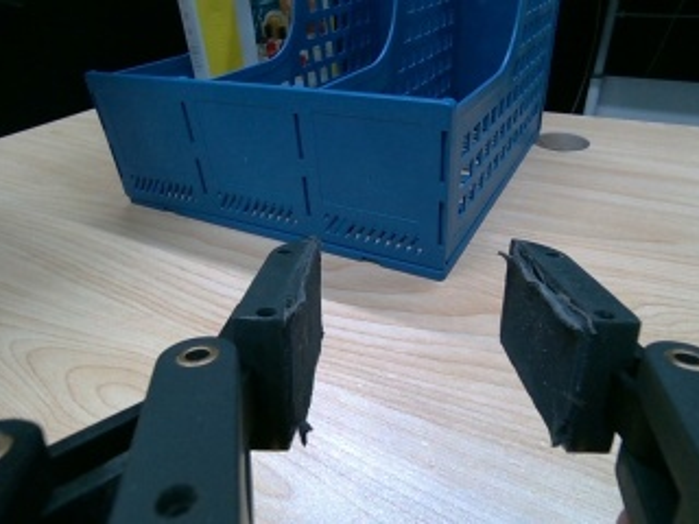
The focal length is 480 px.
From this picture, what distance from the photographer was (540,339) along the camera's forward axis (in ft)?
0.275

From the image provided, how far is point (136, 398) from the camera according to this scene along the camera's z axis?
20.4 centimetres

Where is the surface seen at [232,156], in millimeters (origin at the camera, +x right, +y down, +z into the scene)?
(-69, -63, 288)

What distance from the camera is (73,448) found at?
0.217 ft

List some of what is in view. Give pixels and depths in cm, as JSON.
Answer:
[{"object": "rack", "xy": [274, 164], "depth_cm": 27.5}]

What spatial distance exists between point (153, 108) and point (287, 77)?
10.6cm

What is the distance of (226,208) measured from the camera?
0.316 metres

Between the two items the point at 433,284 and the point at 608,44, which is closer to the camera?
the point at 433,284

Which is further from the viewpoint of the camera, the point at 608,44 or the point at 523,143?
the point at 608,44

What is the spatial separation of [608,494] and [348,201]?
17.8 centimetres

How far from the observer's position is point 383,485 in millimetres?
161

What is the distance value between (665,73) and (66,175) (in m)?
1.825

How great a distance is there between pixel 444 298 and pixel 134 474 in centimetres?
20.6

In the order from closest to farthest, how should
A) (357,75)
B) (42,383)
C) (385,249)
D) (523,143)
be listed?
(42,383) → (385,249) → (357,75) → (523,143)

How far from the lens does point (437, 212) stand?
0.774 feet

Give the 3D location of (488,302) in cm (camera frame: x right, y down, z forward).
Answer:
(7.1, 2.1, 23.8)

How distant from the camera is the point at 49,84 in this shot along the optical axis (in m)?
1.032

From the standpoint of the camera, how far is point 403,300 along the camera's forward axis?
0.244m
